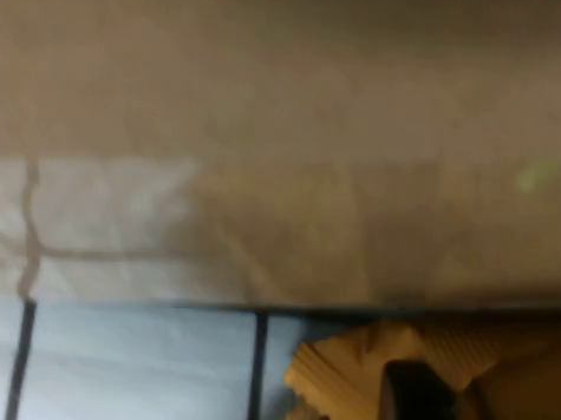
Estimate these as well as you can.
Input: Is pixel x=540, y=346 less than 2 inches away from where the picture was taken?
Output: no
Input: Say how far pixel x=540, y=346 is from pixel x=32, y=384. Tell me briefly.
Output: Just about 4.0 inches.
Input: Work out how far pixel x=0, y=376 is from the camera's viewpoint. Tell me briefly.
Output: Around 5.8 inches.
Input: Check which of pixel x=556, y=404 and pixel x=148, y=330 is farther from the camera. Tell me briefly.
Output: I think pixel x=148, y=330.
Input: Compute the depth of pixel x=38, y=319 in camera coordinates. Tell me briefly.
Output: 6.0 inches.
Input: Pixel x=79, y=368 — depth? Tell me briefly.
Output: Around 5.9 inches.
